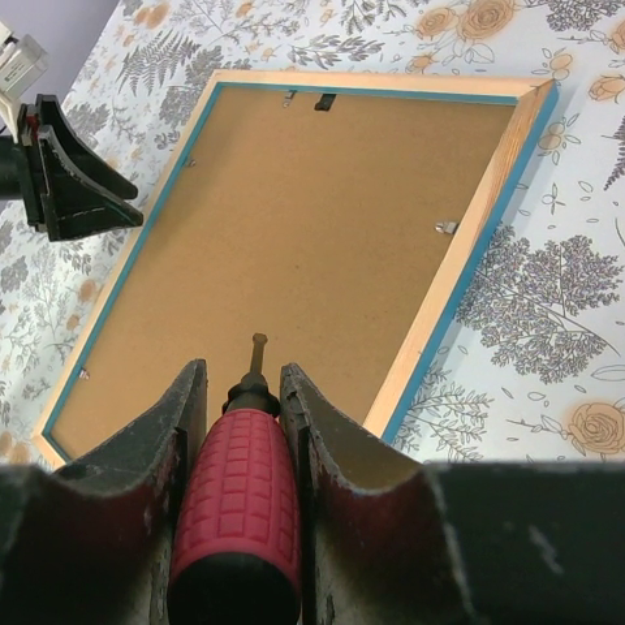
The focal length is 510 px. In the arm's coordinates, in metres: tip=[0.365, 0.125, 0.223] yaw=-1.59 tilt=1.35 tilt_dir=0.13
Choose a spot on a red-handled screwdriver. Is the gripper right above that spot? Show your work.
Red-handled screwdriver: pixel (233, 573)
Where the gripper would land: (246, 375)
Offset right in the image ≈ 0.028 m, ignoring height (the point only appears left of the landing spot because of the viewpoint)
Offset up in the image ≈ -0.049 m
Image right, in the arm's axes = (cos(yaw), sin(yaw)) = (cos(-1.59), sin(-1.59)) = (-0.019, -1.000)
Image up, in the arm's axes = (-sin(yaw), cos(yaw)) = (1.000, -0.019)
Move = offset right * image right + offset up * image up = 0.028 * (-0.019, -1.000) + (-0.049) * (1.000, -0.019) = (-0.050, -0.027) m
Goal = tip + move = (0.365, 0.125) + (-0.050, -0.027) = (0.315, 0.098) m
Length of the move = sqrt((-0.050)^2 + (-0.027)^2) = 0.057 m
Lined up (within 0.02 m)? 0.057 >= 0.02, so no
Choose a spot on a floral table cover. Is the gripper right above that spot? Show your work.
Floral table cover: pixel (552, 363)
Where the gripper would land: (246, 375)
Offset right in the image ≈ 0.074 m
Offset up in the image ≈ 0.045 m
Image right, in the arm's axes = (cos(yaw), sin(yaw)) = (cos(-1.59), sin(-1.59)) = (-0.019, -1.000)
Image up, in the arm's axes = (-sin(yaw), cos(yaw)) = (1.000, -0.019)
Move = offset right * image right + offset up * image up = 0.074 * (-0.019, -1.000) + 0.045 * (1.000, -0.019) = (0.044, -0.075) m
Goal = tip + move = (0.365, 0.125) + (0.044, -0.075) = (0.409, 0.050) m
Length of the move = sqrt(0.044^2 + (-0.075)^2) = 0.087 m
Lined up (within 0.02 m)? 0.087 >= 0.02, so no
